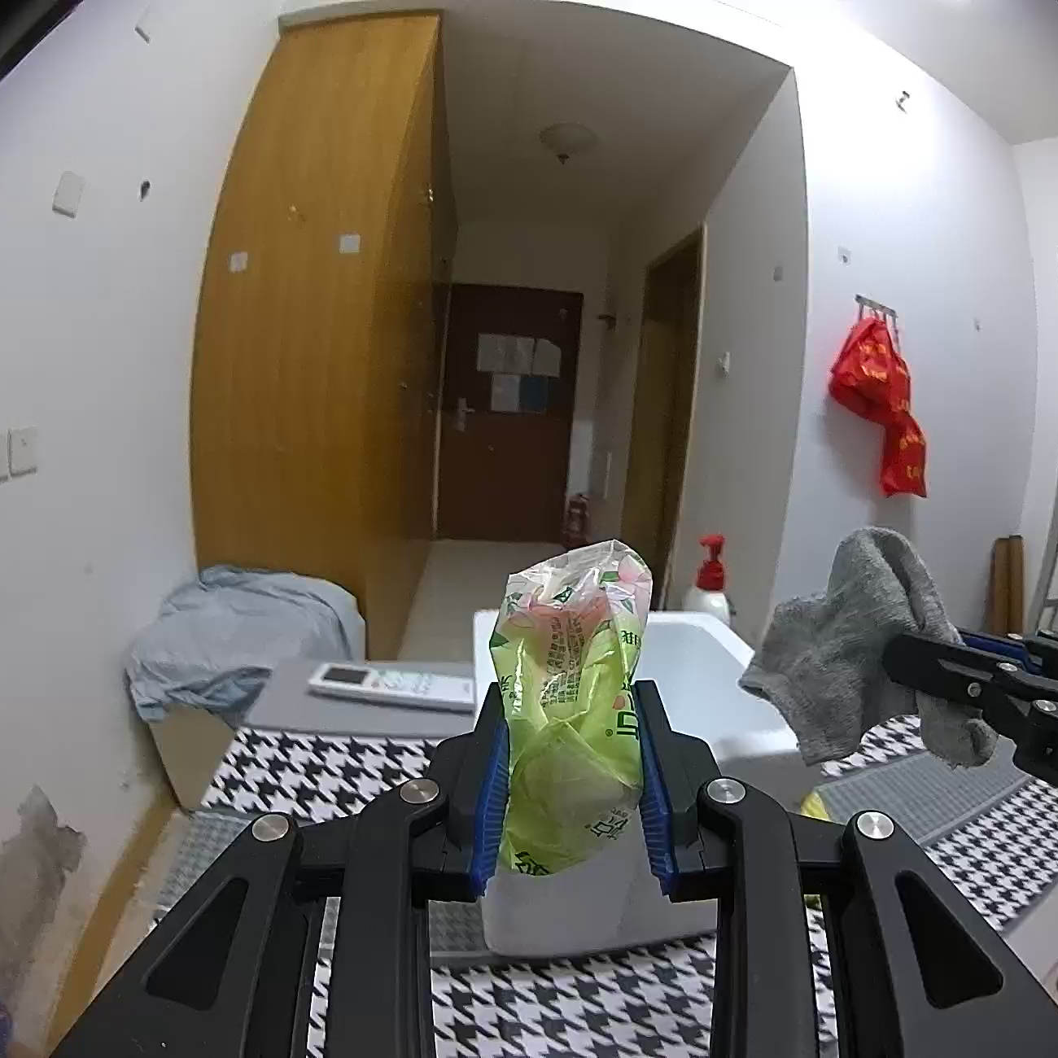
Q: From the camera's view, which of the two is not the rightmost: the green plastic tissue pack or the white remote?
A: the white remote
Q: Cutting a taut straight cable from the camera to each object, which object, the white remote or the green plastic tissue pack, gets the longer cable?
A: the white remote
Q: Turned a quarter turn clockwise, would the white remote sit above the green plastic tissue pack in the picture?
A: yes
